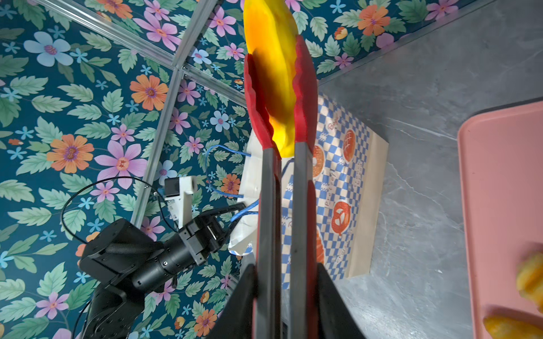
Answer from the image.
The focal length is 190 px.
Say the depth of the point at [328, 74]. around 67.6 cm
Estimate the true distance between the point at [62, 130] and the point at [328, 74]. around 83.1 cm
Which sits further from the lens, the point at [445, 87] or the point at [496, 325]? the point at [445, 87]
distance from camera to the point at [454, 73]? around 38.1 cm
